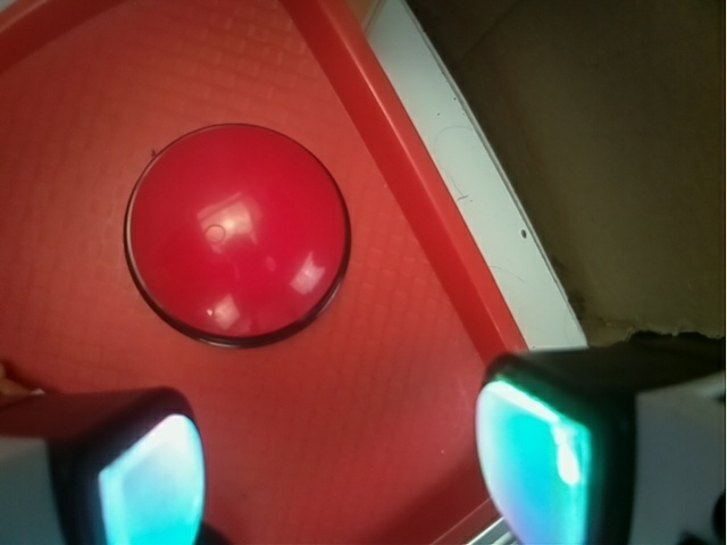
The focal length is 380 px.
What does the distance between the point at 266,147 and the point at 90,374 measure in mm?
112

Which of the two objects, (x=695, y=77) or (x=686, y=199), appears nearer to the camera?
(x=695, y=77)

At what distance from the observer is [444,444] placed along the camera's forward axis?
0.18 meters

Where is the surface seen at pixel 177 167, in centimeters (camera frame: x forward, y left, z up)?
(11.6, 5.3, 3.5)

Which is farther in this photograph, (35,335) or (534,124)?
(534,124)

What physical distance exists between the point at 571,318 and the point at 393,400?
113mm

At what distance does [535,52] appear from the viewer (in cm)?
15.9

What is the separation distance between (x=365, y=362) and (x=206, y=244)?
0.09 meters

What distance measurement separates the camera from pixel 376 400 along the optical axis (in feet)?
0.56

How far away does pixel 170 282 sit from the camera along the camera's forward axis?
0.386ft

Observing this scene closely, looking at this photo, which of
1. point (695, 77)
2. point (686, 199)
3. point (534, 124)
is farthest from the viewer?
point (534, 124)

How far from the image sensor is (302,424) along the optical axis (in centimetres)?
16.4

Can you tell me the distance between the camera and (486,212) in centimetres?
18.8

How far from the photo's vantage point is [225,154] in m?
0.12

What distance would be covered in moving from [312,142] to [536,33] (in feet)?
0.35

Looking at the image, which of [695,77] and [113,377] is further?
[113,377]

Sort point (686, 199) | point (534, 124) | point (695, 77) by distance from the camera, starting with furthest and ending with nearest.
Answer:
point (534, 124), point (686, 199), point (695, 77)

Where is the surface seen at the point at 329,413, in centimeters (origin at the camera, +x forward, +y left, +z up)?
(16.7, 0.7, -6.1)

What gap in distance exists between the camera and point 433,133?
18.0cm

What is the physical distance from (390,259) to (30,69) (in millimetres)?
168

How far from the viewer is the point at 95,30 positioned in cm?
13.9

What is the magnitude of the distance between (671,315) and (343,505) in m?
0.18

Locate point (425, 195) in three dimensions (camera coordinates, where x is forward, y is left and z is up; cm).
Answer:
(15.9, -3.4, 3.5)
